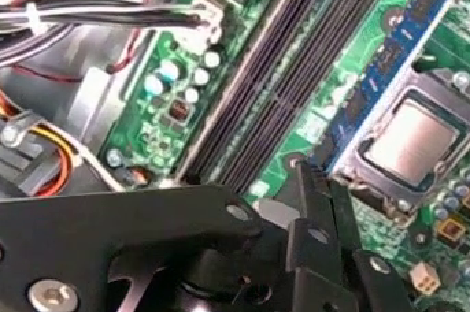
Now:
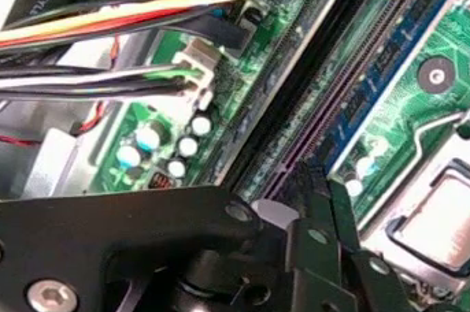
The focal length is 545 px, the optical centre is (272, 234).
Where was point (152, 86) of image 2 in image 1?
[176, 20]
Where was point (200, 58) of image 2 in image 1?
[213, 3]
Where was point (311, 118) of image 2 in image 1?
[297, 56]
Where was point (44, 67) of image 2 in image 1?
[100, 0]
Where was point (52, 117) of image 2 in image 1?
[91, 58]
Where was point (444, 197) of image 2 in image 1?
[403, 121]
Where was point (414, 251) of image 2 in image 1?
[382, 168]
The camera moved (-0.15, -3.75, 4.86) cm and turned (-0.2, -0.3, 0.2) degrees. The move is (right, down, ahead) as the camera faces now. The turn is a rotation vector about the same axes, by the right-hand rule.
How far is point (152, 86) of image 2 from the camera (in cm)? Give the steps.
In image 1: (176, 20)
Lens distortion: small
Without the rotation = (176, 20) rotated by (0.2, 0.3, -0.2) degrees = (178, 18)
Parallax in y = 18 − 86 = -68 px
Pixels from centre = 18 − 234 = -216 px
Depth = (focal length × move down − pixels from centre × move ahead) ÷ parallax = (545 × (-3.75) − (-216) × 4.86) ÷ (-68) = (-2043.75 − (-1049.76)) ÷ (-68) = -993.99 ÷ (-68) = 14.6 cm
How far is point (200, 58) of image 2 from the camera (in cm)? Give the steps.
In image 1: (213, 3)
Lens distortion: small
Without the rotation = (213, 3) rotated by (0.2, 0.3, -0.2) degrees = (215, 1)
Parallax in y = 1 − 58 = -57 px
Pixels from centre = 1 − 234 = -233 px
Depth = (focal length × move down − pixels from centre × move ahead) ÷ parallax = (545 × (-3.75) − (-233) × 4.86) ÷ (-57) = (-2043.75 − (-1132.38)) ÷ (-57) = -911.37 ÷ (-57) = 16.0 cm
